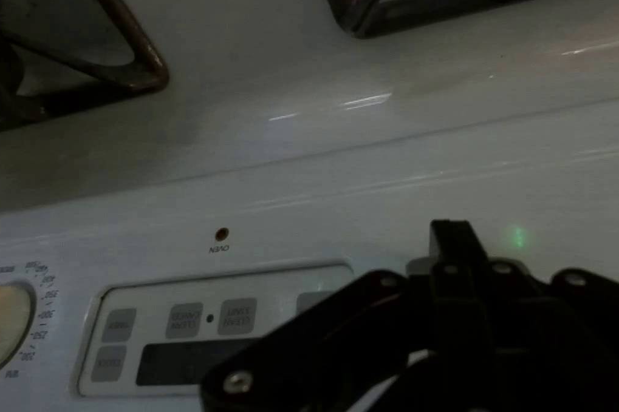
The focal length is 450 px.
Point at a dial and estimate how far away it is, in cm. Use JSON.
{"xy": [0, 326], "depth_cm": 23.7}
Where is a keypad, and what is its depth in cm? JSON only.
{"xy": [158, 315], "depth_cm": 21.9}
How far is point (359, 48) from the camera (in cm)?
30.9
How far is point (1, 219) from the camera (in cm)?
29.1
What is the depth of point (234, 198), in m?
0.23
